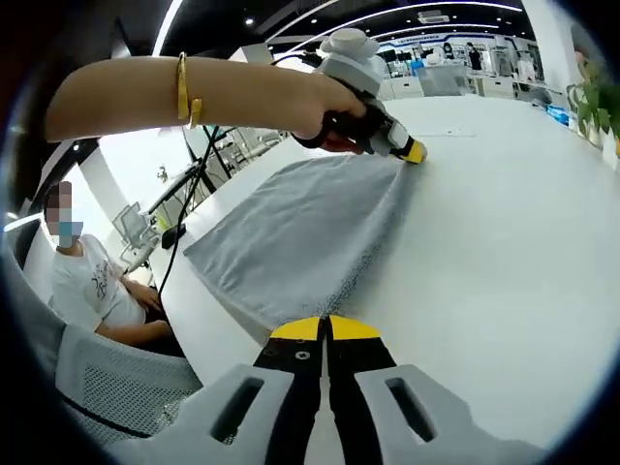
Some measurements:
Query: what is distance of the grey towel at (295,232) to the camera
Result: 27.3 cm.
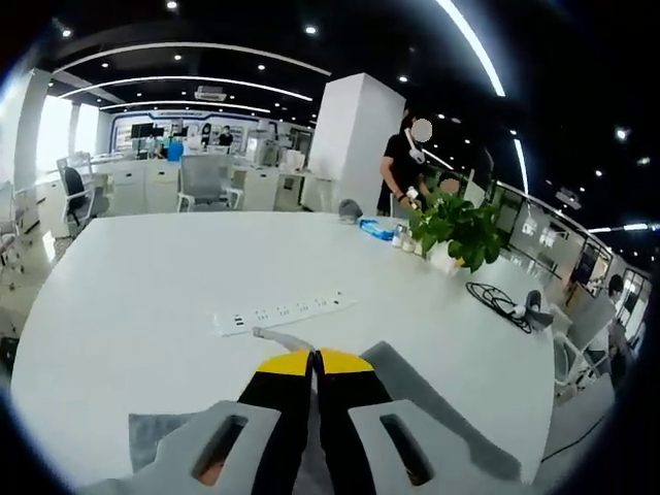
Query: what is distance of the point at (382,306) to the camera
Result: 46.6 cm.
